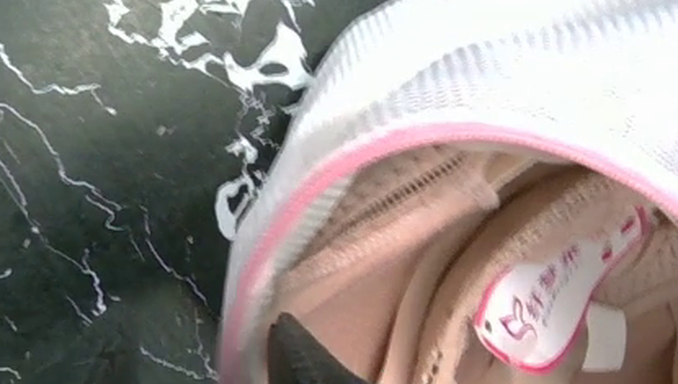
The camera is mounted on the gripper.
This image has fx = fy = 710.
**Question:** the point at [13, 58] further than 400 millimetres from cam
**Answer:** No.

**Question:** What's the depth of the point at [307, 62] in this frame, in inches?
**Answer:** 9.6 inches.

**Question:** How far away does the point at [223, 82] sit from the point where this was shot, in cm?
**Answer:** 23.7 centimetres.

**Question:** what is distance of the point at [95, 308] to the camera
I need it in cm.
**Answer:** 23.4 centimetres.

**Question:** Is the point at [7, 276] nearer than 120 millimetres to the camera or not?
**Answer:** No.

